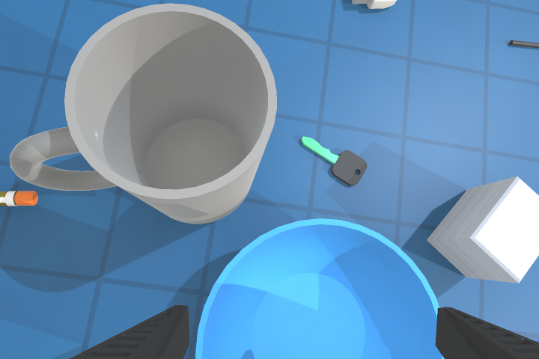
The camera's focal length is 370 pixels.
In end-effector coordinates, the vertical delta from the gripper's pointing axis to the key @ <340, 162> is 1.7 inches up.
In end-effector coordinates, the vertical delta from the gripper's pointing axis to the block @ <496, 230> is 0.5 inches up.
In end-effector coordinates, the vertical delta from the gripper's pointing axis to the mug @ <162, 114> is 2.9 inches up.
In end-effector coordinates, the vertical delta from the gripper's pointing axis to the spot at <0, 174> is 1.6 inches up.
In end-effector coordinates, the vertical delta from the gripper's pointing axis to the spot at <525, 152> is 1.9 inches up.
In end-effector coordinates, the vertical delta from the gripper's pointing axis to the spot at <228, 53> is 3.8 inches up.
